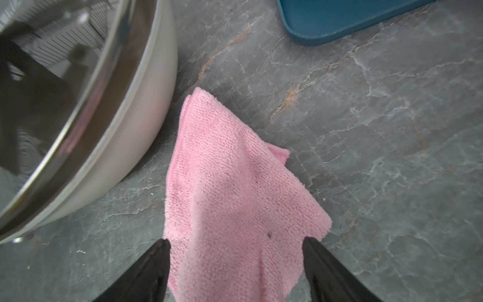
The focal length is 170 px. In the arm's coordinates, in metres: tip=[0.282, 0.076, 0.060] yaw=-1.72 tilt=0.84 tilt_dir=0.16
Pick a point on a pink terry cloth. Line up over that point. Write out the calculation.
Pink terry cloth: at (242, 211)
Where the gripper would land: (251, 238)
Gap right in the picture: about -0.006 m
Gap up in the picture: about 0.018 m
Picture right, in the arm's axes = (cos(yaw), sin(yaw)) = (cos(-1.72), sin(-1.72)) = (-0.149, -0.989)
Picture up, in the arm's axes = (-sin(yaw), cos(yaw)) = (0.989, -0.149)
Move = gap right * picture right + gap up * picture up = -0.006 * (-0.149, -0.989) + 0.018 * (0.989, -0.149) = (0.019, 0.003) m
Target = tip + move = (0.282, 0.076) + (0.019, 0.003) = (0.301, 0.079) m
Distance to move = sqrt(0.019^2 + 0.003^2) = 0.019 m
Lined up before the move (within 0.02 m)? 0.019 < 0.02, so yes
